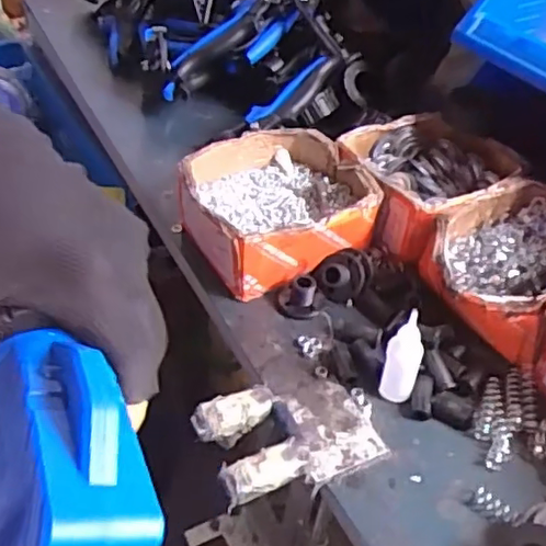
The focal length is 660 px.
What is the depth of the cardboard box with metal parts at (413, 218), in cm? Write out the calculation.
Opposite edges: (377, 245), (494, 141)
True size: about 16.2 cm
Apparent size = sqrt((494 - 377)^2 + (245 - 141)^2) = 157 px
Distance = focal length * true size / apparent size = 660 * 16.2 / 157 = 68.1 cm
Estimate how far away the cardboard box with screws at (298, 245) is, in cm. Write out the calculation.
Opposite edges: (194, 242), (359, 163)
True size: about 17.7 cm
Apparent size = sqrt((359 - 194)^2 + (242 - 163)^2) = 183 px
Distance = focal length * true size / apparent size = 660 * 17.7 / 183 = 63.8 cm
